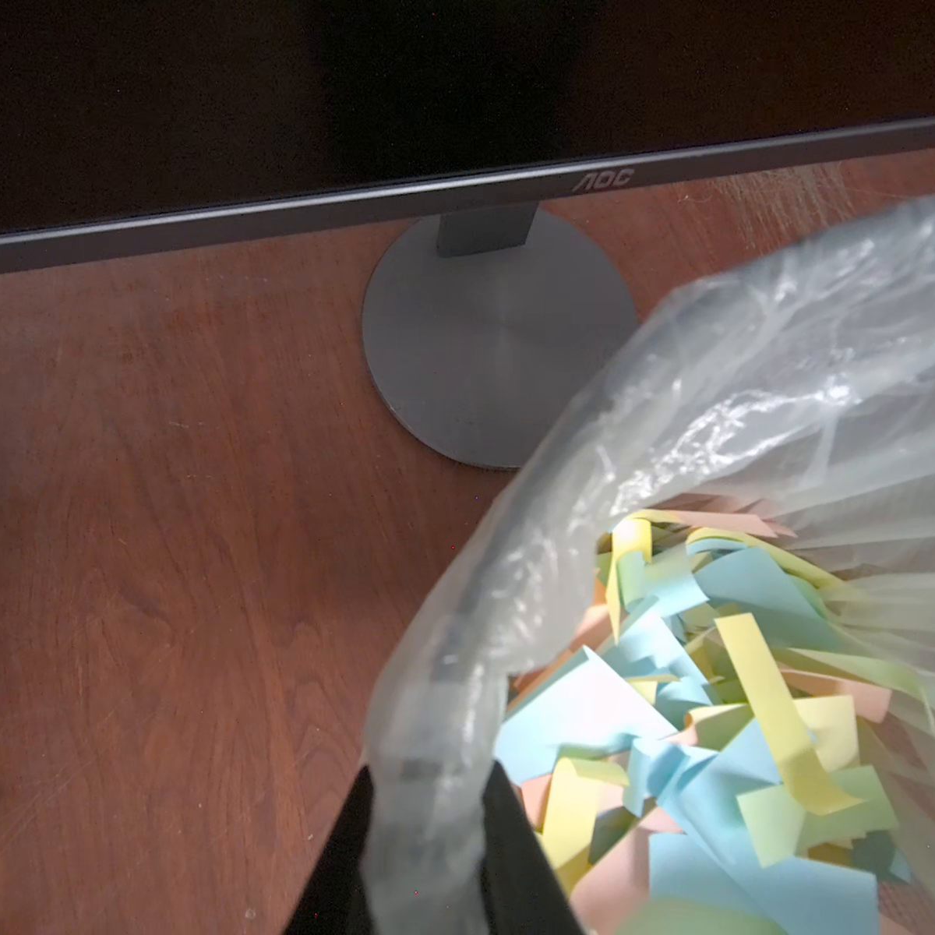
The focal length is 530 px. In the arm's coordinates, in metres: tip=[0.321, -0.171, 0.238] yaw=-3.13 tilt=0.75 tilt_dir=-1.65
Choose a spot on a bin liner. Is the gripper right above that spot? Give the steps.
Bin liner: pixel (830, 364)
Going straight down, the gripper lands at: (436, 771)
Offset right in the picture ~ 0.079 m
Offset up in the picture ~ 0.071 m
Picture right, in the arm's axes = (cos(yaw), sin(yaw)) = (cos(-3.13), sin(-3.13)) = (-1.000, -0.012)
Picture up, in the arm's axes = (-sin(yaw), cos(yaw)) = (0.012, -1.000)
Move = offset right * picture right + offset up * picture up = 0.079 * (-1.000, -0.012) + 0.071 * (0.012, -1.000) = (-0.078, -0.072) m
New position = tip + move = (0.321, -0.171) + (-0.078, -0.072) = (0.243, -0.243) m
Distance to move = sqrt((-0.078)**2 + (-0.072)**2) = 0.106 m
Lined up (within 0.02 m)? 0.106 >= 0.02, so no
